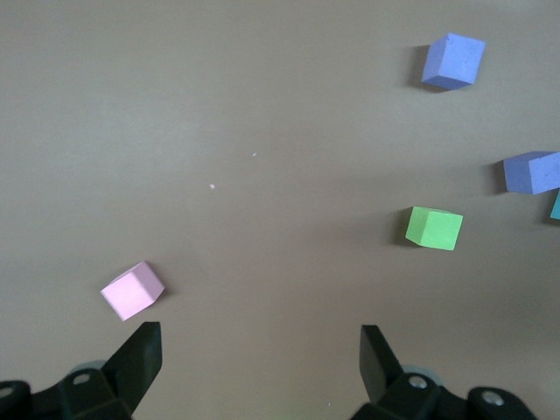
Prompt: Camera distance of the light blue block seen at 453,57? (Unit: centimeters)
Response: Approximately 50.6 cm.

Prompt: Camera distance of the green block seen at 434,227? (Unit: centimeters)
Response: Approximately 55.1 cm.

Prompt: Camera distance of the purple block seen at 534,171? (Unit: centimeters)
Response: Approximately 54.4 cm.

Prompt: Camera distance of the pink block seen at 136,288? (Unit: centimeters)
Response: Approximately 54.1 cm.

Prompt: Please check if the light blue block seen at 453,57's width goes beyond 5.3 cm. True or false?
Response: true

